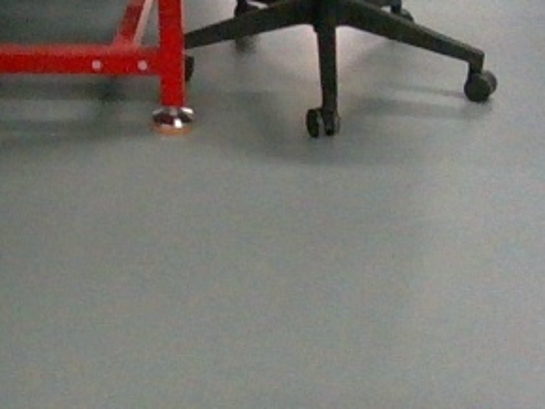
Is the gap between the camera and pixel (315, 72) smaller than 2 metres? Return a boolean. True
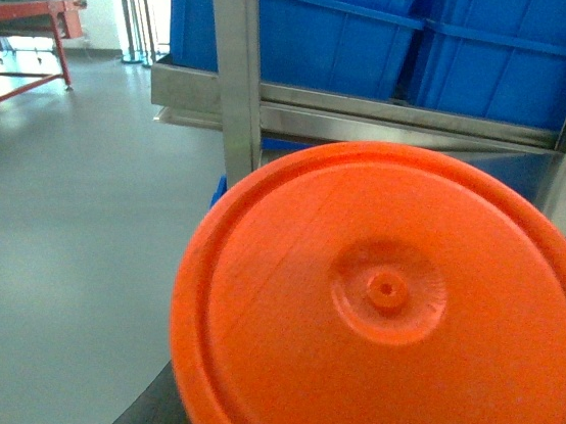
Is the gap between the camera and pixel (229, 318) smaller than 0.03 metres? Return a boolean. False
